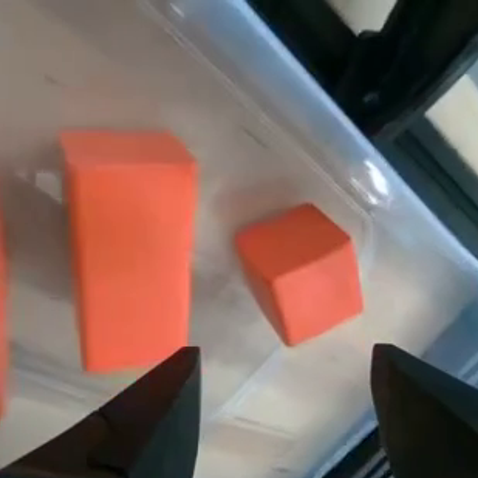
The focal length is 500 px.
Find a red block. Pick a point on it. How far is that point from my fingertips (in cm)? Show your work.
Where the fingertips would meet: pixel (293, 364), depth ≈ 10.9 cm
Red block: pixel (130, 187), depth ≈ 11.4 cm
Ahead = object depth − fingertip depth = 11.4 − 10.9 = 0.5 cm
Right of the fingertips ≈ -3.7 cm
Down from the fingertips ≈ -3.9 cm
Straight-line distance = √(ahead² + right² + down²) = √(0.5² + (-3.7)² + (-3.9)²) = 5.4 cm
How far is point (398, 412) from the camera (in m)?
0.089
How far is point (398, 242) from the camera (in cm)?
20.4
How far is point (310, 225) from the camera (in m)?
0.167
